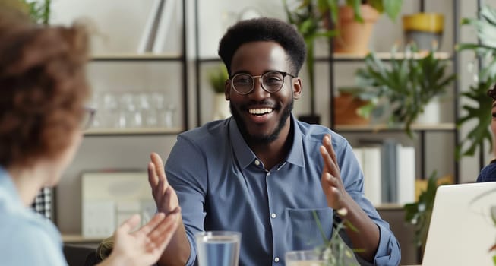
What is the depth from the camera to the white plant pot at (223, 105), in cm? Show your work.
Edges: (222, 93), (222, 119)
Real size across the view ≈ 13.5 cm
Size in the image = 119 - 93 = 26 px
Focal length ≈ 780 px
Depth = focal length × real size / size in the image = 780 × 13.5 / 26 = 405.0 cm
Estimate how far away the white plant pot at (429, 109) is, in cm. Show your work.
Edges: (435, 97), (434, 124)
Real size across the view ≈ 14.8 cm
Size in the image = √((435 - 434)² + (124 - 97)²) = 27 px
Depth = focal length × real size / size in the image = 780 × 14.8 / 27 = 427.6 cm
